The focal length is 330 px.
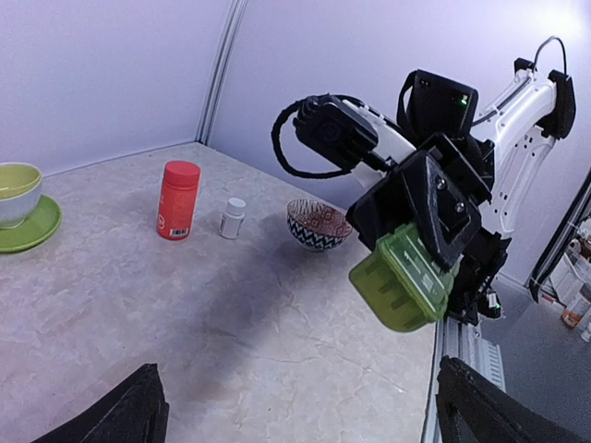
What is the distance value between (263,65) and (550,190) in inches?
31.70

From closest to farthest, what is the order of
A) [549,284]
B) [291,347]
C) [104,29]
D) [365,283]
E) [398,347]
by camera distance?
[365,283], [291,347], [398,347], [104,29], [549,284]

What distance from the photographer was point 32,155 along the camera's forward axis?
45.8 cm

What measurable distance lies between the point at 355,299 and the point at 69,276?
1.286 ft

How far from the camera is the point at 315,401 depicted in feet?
0.97

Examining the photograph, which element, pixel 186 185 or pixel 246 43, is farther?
pixel 246 43

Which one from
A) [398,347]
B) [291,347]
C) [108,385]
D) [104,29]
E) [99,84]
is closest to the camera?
[108,385]

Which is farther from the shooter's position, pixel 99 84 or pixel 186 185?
pixel 99 84

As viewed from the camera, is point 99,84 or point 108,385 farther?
point 99,84

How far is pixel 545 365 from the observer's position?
430 millimetres

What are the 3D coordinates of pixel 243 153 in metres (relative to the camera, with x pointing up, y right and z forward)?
(0.196, -0.154, 0.918)

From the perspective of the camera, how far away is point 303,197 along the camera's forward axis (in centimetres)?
74.9

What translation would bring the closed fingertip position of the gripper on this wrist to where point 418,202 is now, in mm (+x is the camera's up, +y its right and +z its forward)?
(62, 67, 81)

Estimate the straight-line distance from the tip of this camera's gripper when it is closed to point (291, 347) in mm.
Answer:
275

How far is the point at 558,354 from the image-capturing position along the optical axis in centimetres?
46.7

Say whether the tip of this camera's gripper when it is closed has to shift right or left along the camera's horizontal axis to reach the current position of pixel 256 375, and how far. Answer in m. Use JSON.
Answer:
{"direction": "left", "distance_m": 0.043}

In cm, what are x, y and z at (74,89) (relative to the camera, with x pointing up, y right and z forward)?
(25.1, -42.0, 48.1)

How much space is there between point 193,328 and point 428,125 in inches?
12.44

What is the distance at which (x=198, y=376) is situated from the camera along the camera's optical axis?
282 mm

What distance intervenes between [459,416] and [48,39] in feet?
2.19

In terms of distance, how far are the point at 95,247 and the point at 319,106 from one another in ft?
1.18

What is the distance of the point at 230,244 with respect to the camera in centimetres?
49.7

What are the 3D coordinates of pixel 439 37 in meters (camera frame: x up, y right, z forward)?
(0.421, 0.324, 0.613)

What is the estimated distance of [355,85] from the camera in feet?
2.40

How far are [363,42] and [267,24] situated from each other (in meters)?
0.27

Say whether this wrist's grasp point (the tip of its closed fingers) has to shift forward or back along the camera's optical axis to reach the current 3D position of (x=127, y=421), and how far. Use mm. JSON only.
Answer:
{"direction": "back", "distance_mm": 25}

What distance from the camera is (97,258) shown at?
0.37m
